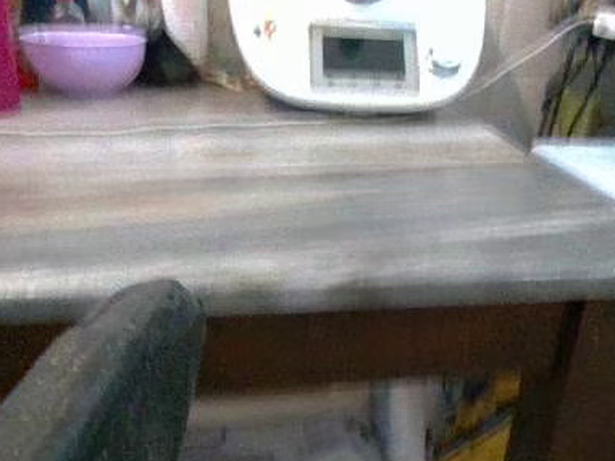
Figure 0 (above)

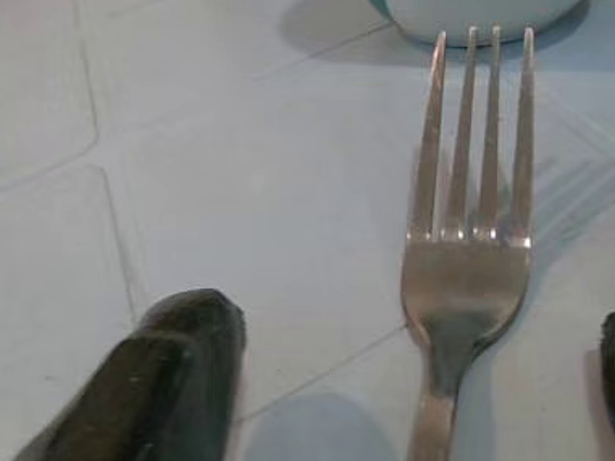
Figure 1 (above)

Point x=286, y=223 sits 15.4 cm from the camera.
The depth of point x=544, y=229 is 13.0 cm.
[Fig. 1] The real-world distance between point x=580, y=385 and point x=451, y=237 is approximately 3.9 cm.
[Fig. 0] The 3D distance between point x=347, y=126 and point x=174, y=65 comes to 28.0 cm.
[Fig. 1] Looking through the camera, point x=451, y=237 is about 12.9 cm away.
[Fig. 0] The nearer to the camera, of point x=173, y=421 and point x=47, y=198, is point x=173, y=421.
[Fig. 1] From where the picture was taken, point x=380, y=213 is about 14.6 cm away.
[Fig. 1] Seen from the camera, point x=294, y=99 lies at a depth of 18.3 cm.
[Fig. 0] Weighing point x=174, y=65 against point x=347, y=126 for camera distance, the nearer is point x=347, y=126.
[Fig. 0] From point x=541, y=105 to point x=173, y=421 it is 106.2 cm.
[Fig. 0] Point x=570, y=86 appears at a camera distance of 95.7 cm.
